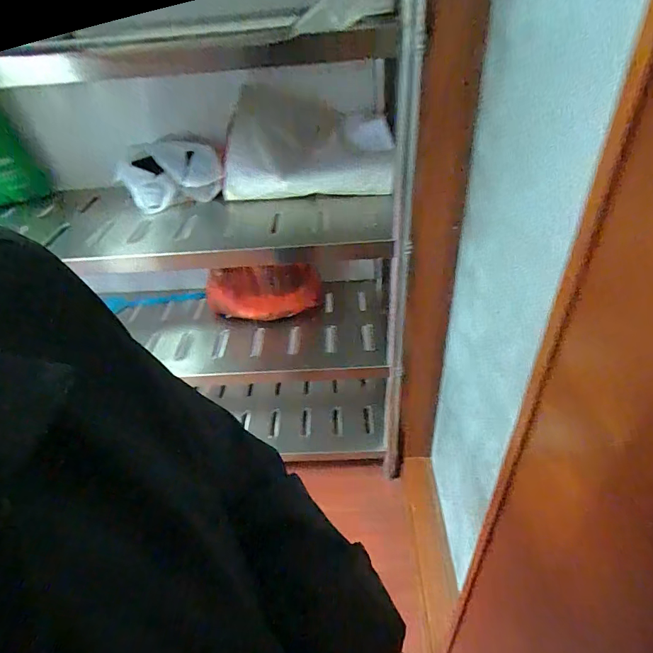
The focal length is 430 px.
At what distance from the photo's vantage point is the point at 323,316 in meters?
1.380

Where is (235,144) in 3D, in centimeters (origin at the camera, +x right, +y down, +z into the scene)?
(-18.7, -37.3, 87.6)

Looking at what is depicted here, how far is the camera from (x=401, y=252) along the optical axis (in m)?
0.936

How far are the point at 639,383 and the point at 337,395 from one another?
1.000 m

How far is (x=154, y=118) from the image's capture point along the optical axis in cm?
84.9

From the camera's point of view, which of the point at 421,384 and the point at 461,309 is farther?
the point at 421,384

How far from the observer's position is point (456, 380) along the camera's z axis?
41.13 inches

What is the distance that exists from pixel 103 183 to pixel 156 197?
0.416 ft

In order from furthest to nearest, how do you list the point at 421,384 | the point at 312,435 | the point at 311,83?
the point at 312,435, the point at 421,384, the point at 311,83

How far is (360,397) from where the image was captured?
60.71 inches

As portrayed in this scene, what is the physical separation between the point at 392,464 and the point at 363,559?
114.2 cm

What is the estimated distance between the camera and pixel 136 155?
34.89 inches

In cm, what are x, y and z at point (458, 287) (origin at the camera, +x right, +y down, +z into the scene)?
(28.2, -8.2, 91.1)

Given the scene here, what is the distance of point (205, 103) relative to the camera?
31.92 inches

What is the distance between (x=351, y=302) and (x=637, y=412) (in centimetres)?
79.6

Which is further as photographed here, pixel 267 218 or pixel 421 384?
pixel 421 384

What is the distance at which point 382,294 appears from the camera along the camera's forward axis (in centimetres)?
128.3

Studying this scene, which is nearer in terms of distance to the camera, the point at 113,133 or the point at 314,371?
the point at 113,133

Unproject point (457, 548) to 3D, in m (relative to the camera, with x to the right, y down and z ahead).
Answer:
(0.325, 0.553, 1.064)

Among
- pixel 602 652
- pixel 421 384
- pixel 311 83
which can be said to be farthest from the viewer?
pixel 421 384

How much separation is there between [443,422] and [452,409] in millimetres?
51

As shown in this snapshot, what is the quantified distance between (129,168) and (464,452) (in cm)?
101.1

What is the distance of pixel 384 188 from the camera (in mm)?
974
